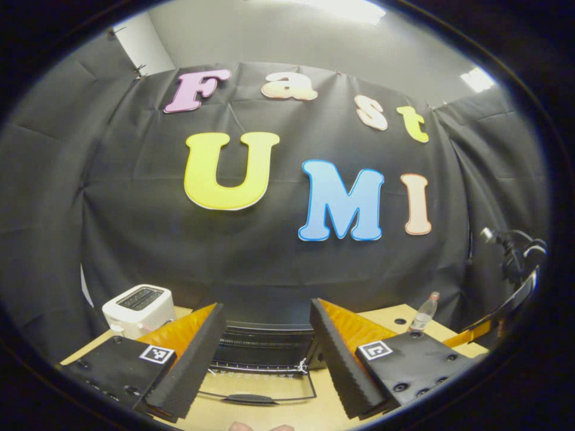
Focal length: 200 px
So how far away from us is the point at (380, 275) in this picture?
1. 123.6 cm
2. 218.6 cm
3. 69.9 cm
3

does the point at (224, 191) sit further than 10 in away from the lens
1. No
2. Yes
2

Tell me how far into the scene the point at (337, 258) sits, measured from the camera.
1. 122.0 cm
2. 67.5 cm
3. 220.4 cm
2

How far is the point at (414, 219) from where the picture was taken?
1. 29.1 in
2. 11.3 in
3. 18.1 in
1

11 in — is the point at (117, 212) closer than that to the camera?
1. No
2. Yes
1

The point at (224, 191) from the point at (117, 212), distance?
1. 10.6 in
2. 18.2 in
2

